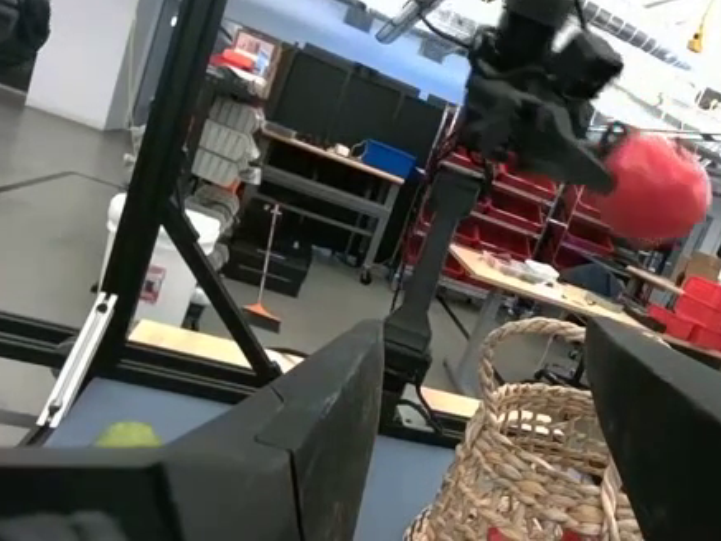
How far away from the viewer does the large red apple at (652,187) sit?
15.0 in
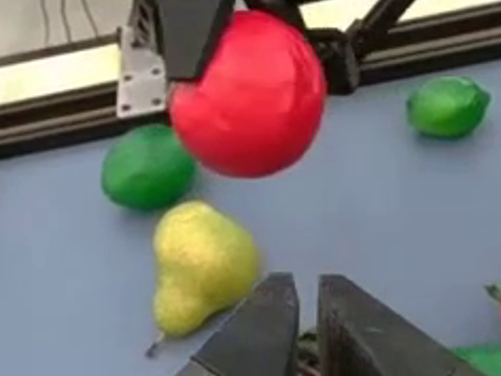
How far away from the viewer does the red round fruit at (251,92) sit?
10.2 in
